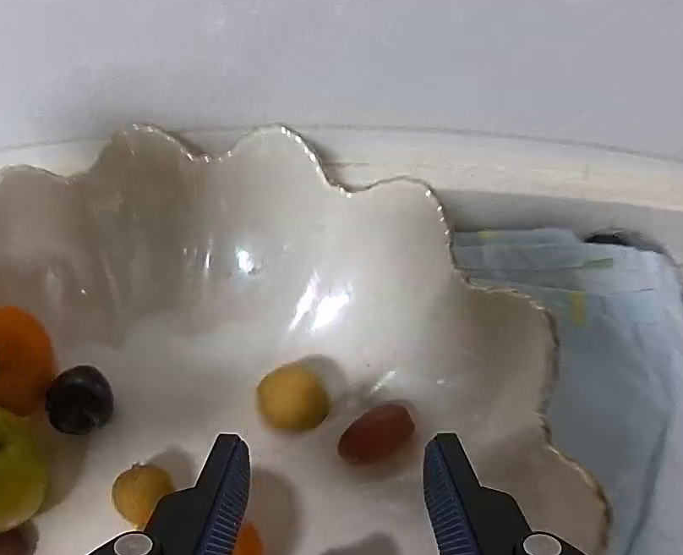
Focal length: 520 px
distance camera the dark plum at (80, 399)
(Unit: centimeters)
about 17.6 cm
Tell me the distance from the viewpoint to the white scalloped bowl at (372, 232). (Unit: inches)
about 7.4 in
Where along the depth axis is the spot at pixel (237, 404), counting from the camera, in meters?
about 0.198 m
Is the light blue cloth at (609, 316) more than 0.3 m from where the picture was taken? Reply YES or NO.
NO
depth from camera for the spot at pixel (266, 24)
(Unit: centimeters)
about 18.0 cm
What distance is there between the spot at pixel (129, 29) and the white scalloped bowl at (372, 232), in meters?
about 0.126 m
